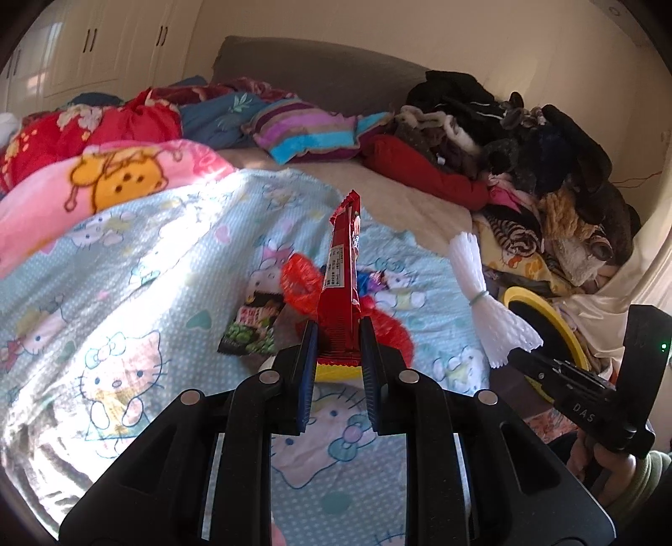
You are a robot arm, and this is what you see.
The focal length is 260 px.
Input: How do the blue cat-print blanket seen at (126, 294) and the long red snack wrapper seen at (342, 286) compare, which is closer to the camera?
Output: long red snack wrapper
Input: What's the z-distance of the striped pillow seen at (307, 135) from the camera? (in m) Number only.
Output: 0.672
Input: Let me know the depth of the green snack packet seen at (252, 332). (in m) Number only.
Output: 0.225
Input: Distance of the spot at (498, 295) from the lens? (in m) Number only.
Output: 0.862
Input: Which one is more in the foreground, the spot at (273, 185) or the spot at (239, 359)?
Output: spot at (239, 359)
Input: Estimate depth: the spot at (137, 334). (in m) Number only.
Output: 0.191
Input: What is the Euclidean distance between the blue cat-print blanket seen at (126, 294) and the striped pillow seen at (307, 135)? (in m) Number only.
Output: 0.630
